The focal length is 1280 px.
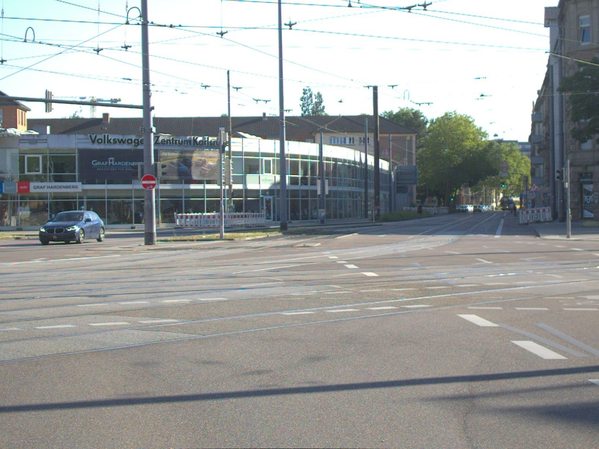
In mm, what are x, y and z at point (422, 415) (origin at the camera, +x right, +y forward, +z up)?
(946, 9874, -1460)

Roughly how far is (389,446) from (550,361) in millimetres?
5019

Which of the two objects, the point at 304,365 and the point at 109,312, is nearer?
the point at 304,365

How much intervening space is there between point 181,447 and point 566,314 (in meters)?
10.7

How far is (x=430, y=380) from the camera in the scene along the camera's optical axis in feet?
38.7

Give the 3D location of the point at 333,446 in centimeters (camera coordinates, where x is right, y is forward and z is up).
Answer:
(22, 860, -148)

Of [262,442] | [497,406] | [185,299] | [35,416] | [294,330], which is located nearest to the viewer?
[262,442]

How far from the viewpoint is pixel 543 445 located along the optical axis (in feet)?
28.7

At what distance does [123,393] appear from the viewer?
1051cm

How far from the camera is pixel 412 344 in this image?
14.3 m

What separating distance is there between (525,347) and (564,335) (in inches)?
51.0

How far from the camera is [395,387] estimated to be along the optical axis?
36.9 ft

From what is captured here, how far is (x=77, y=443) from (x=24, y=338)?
21.9 ft

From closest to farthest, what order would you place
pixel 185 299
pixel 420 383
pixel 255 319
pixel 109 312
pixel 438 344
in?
pixel 420 383 < pixel 438 344 < pixel 255 319 < pixel 109 312 < pixel 185 299

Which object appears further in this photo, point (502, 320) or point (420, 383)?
point (502, 320)

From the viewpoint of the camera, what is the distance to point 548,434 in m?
9.10

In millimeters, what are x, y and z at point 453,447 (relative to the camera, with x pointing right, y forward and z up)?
(1027, 8603, -1480)

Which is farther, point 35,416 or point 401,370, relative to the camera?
point 401,370

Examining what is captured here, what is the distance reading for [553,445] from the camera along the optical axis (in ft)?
28.5

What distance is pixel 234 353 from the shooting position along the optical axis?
13.4m

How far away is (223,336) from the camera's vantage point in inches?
587

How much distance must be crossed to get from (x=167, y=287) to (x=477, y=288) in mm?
5638

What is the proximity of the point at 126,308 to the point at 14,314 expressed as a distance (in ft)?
5.66
